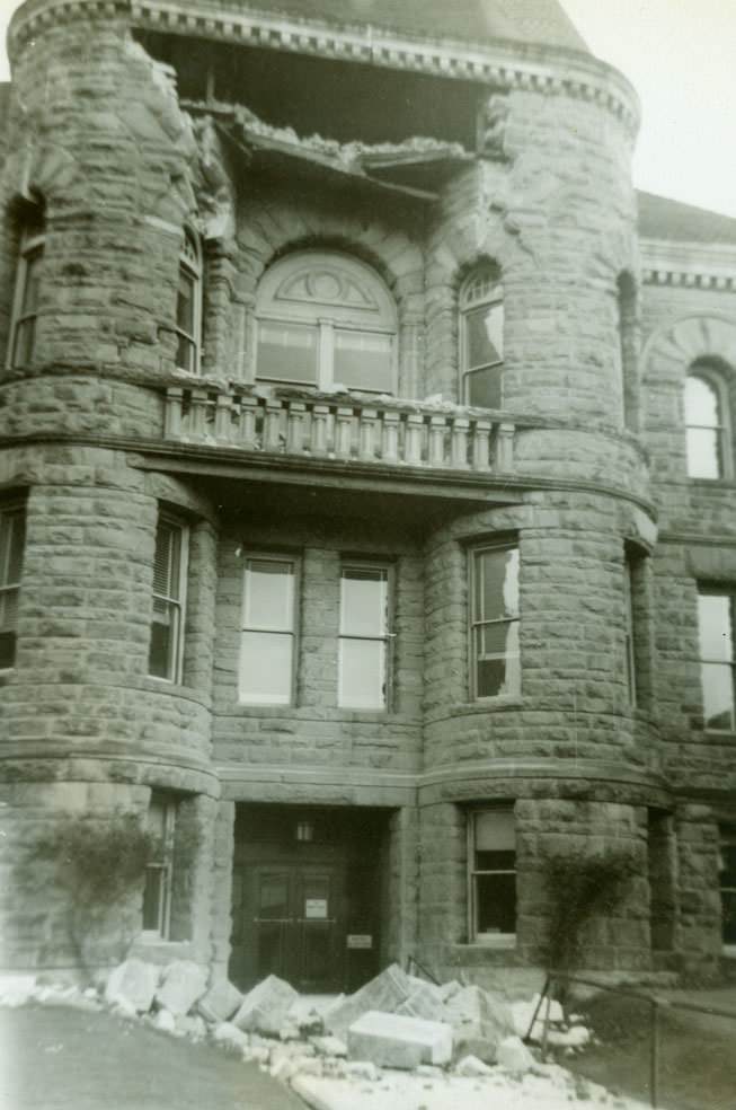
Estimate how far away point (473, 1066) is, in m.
12.75
